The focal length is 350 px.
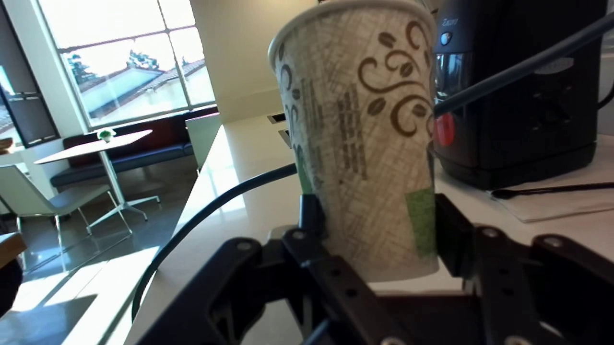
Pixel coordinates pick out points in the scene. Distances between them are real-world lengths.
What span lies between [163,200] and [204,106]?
56.64 inches

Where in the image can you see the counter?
[249,146]

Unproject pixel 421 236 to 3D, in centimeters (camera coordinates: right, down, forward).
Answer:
(4.6, 2.5, 14.5)

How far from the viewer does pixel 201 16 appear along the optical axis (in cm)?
138.3

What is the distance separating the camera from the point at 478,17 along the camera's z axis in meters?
0.33

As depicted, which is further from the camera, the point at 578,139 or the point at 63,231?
the point at 63,231

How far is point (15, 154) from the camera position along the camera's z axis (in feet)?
9.96

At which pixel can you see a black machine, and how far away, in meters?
(523, 118), 0.348 meters

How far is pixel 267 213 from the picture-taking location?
17.46 inches

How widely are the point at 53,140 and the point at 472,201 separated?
4.23 m

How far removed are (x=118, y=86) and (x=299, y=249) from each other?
177.59 inches

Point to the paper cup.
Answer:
(359, 124)

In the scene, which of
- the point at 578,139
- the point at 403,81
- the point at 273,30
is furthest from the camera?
the point at 273,30

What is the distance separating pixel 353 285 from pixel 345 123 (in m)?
0.07

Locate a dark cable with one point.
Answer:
(528, 64)

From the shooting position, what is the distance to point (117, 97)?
3.99m

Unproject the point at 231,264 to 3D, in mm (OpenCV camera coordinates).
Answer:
(-23, 27, 106)

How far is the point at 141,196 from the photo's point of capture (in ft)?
10.63

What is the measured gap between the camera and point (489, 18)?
328 millimetres

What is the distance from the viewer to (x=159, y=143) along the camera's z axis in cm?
367.5

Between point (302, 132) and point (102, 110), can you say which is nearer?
point (302, 132)
